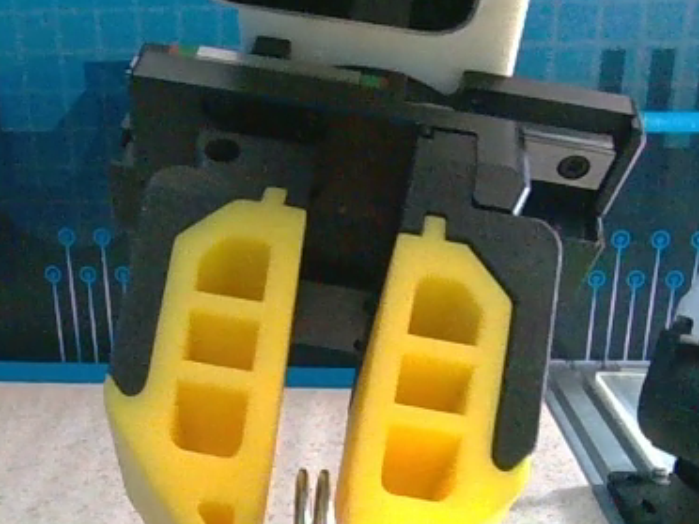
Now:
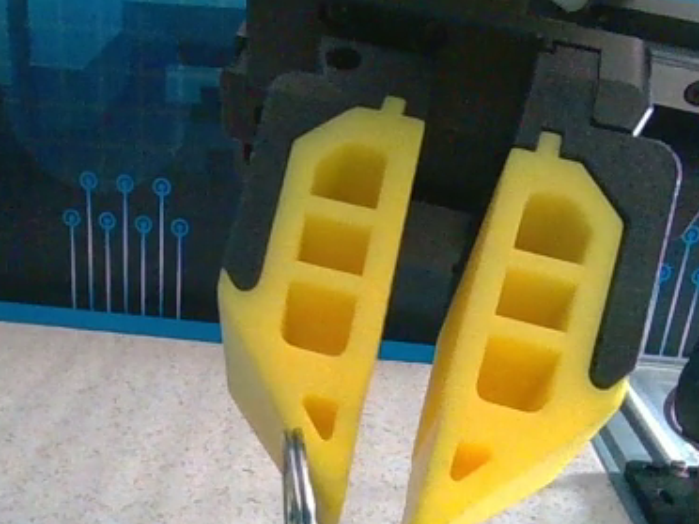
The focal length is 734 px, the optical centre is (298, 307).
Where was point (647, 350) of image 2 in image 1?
[629, 356]
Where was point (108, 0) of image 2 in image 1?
[70, 63]
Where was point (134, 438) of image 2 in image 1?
[122, 490]
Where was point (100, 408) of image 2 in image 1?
[88, 462]
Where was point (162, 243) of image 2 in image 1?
hidden
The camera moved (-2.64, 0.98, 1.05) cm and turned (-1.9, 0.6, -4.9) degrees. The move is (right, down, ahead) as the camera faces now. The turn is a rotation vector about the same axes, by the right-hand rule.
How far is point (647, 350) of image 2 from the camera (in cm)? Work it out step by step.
Same point in image 1: (629, 356)
Lens distortion: small
With the camera's turn undone = (629, 356) rotated by (1.9, -0.6, 4.9) degrees = (615, 359)
Parallax in x = 615 - 647 = -32 px
Pixels from centre = 615 - 298 = 317 px
Depth = (focal length * move right - pixels from centre * move ahead) / parallax = (734 * (-2.64) - 317 * 1.05) / (-32) = (-1937.76 - 332.85) / (-32) = -2270.61 / (-32) = 71.0 cm
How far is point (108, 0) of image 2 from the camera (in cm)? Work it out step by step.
Same point in image 1: (70, 63)
Lens distortion: small
With the camera's turn undone = (70, 63) rotated by (1.9, -0.6, 4.9) degrees = (82, 16)
Parallax in x = 82 - 108 = -26 px
Pixels from centre = 82 - 298 = -216 px
Depth = (focal length * move right - pixels from centre * move ahead) / parallax = (734 * (-2.64) - (-216) * 1.05) / (-26) = (-1937.76 - (-226.8)) / (-26) = -1710.96 / (-26) = 65.8 cm
